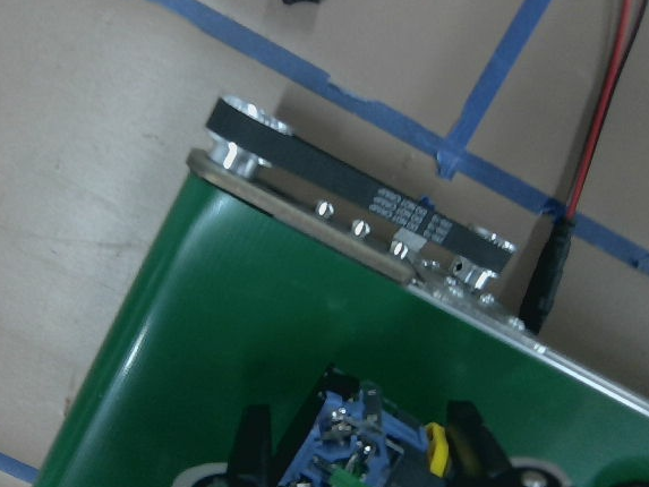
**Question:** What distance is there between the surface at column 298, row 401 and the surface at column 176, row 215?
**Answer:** 7.3 cm.

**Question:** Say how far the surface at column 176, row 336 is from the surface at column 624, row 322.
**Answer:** 20.9 cm.

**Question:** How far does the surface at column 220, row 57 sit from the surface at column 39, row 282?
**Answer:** 13.4 cm.

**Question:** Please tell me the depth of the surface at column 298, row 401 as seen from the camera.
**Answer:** 17.5 cm.

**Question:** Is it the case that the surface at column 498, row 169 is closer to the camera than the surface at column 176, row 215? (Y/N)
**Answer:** N.

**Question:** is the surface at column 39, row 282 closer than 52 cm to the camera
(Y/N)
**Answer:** Y.

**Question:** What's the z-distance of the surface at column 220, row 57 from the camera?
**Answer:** 22.3 cm.

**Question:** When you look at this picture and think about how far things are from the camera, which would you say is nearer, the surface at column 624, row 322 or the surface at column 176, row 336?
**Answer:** The surface at column 176, row 336.

